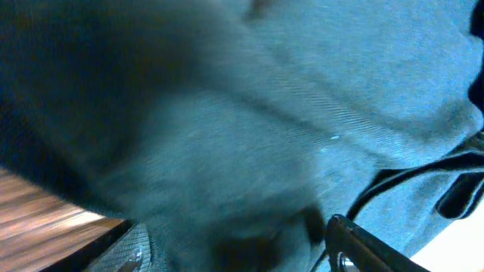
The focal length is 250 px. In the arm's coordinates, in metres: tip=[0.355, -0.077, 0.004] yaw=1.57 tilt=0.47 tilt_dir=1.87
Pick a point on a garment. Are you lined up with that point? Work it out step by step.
Garment: pixel (212, 118)
Going straight down, the gripper lands at: (235, 216)
Error right in the picture ≈ -0.007 m
Error up in the picture ≈ 0.041 m
Picture right, in the arm's axes = (cos(yaw), sin(yaw)) = (cos(1.57), sin(1.57)) = (0.001, 1.000)
Picture up, in the arm's axes = (-sin(yaw), cos(yaw)) = (-1.000, 0.001)
Move = error right × picture right + error up × picture up = -0.007 × (0.001, 1.000) + 0.041 × (-1.000, 0.001) = (-0.041, -0.007) m
New position = tip + move = (0.355, -0.077) + (-0.041, -0.007) = (0.314, -0.084) m
Distance to move = √((-0.041)² + (-0.007)²) = 0.042 m
Lined up (within 0.02 m)? 0.042 ≥ 0.02, so no
